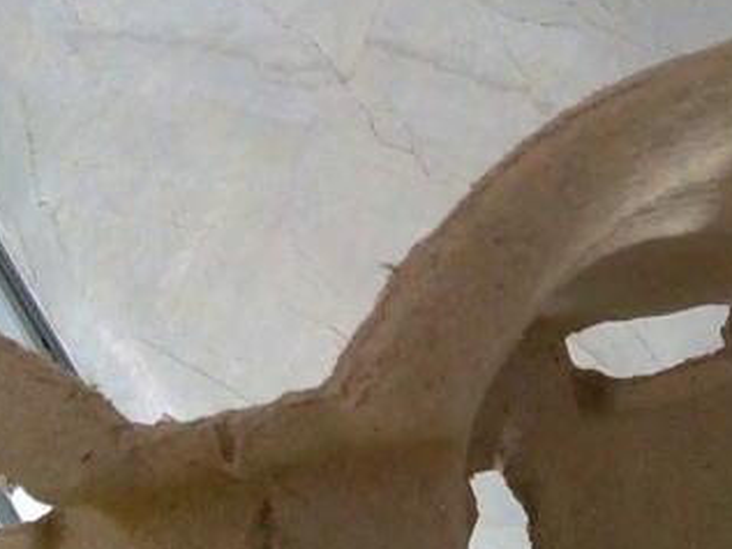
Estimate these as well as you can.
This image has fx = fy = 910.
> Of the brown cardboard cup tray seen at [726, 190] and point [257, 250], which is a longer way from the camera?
Looks like point [257, 250].
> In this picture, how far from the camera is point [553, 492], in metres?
I'd estimate 0.11 metres.
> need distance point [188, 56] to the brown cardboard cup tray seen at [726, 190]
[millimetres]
Somewhere around 320 millimetres.
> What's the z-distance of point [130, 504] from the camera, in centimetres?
Depth: 7 centimetres.
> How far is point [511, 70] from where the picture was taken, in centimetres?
The depth is 34 centimetres.
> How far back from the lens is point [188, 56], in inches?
It's roughly 15 inches from the lens.
